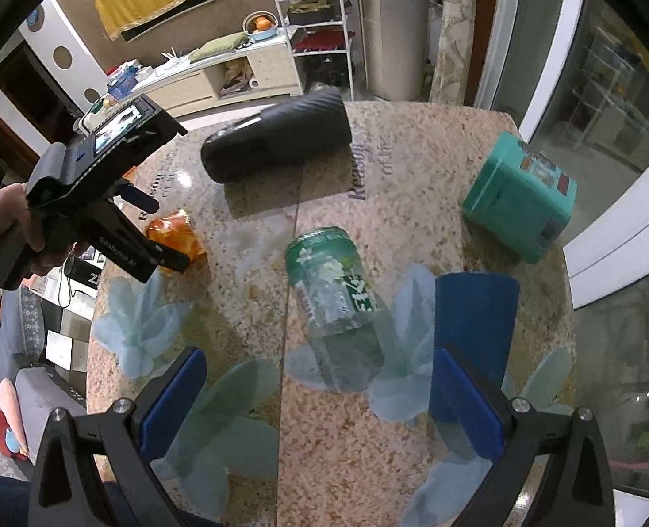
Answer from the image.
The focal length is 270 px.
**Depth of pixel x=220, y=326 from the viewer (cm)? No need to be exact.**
26 cm.

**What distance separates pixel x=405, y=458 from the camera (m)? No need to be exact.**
0.19 m.

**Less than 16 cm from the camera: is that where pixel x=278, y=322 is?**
No.

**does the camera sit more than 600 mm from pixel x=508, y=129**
No.

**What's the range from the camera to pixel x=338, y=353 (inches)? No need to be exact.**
9 in.

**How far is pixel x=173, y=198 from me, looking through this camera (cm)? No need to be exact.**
34 cm.

